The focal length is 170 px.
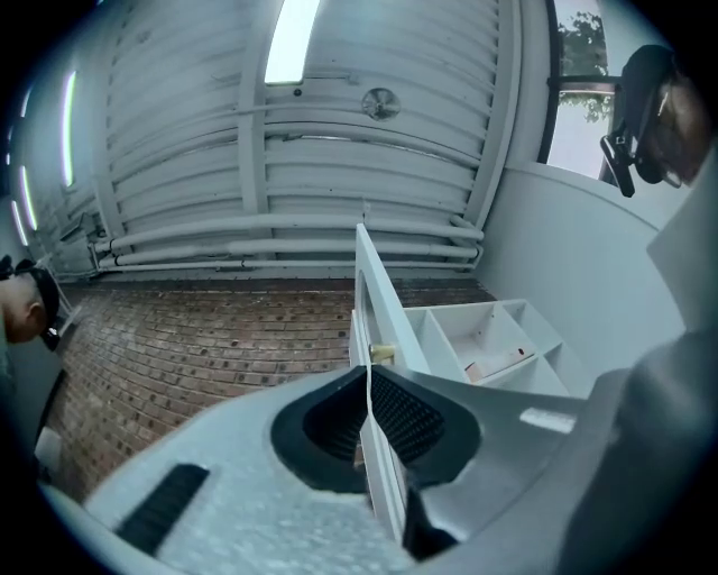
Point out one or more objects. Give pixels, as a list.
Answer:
- small brass-coloured knob (381, 353)

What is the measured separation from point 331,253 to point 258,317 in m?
0.614

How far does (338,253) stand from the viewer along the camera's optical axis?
1.142 metres

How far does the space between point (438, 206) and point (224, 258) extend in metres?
1.759

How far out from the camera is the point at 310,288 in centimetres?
112.8

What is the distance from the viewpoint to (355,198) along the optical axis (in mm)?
1248

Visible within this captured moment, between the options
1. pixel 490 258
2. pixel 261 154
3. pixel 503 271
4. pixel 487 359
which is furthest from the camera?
pixel 490 258

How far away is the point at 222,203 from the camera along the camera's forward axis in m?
1.055

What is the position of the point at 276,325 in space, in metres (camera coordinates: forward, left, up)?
(0.841, 0.461, -0.212)

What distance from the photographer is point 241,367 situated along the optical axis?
61.6 cm

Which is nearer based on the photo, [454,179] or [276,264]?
[276,264]

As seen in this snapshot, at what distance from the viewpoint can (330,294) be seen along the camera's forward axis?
109.8 cm

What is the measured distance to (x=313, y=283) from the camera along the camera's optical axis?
1177mm

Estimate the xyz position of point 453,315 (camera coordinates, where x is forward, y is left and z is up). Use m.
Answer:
(0.673, -0.395, -0.126)

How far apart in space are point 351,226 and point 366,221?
92 mm

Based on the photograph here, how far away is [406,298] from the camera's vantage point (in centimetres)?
114.2

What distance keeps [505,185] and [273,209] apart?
6.323 feet

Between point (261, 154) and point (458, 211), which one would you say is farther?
point (458, 211)
